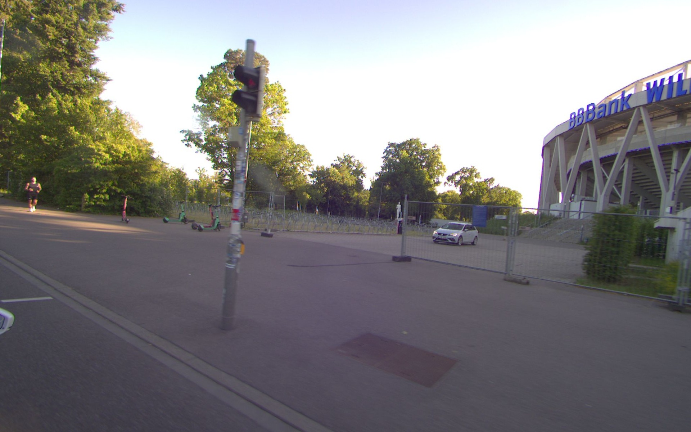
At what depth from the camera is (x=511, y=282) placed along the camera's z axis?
9.78 meters

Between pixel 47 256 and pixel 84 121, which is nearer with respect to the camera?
pixel 47 256

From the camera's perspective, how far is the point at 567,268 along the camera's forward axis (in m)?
15.0

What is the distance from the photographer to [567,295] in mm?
8662

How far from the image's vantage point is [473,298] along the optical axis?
746 centimetres

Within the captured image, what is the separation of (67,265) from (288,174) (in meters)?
71.9

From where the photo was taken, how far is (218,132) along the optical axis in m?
45.7

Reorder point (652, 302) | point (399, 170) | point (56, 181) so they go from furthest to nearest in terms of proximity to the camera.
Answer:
point (399, 170) → point (56, 181) → point (652, 302)

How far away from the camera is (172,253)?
9845 millimetres

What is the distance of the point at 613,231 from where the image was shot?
1093 cm

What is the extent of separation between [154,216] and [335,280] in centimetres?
1777

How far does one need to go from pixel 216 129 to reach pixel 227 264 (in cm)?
4216

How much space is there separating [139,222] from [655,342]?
20395 mm

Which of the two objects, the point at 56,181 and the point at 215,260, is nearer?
the point at 215,260

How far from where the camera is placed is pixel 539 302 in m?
7.54

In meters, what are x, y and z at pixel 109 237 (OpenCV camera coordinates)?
(-8.04, 0.38, 12.03)

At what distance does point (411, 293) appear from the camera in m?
7.35

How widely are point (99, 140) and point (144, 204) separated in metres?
7.57

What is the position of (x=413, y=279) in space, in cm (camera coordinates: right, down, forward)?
(169, 132, 903)

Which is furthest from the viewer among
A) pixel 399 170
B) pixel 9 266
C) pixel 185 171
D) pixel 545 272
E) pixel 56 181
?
pixel 399 170

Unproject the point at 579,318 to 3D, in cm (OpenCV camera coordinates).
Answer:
(427, 164, 652)

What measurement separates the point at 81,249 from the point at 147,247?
1669mm

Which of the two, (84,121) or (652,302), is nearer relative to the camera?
(652,302)
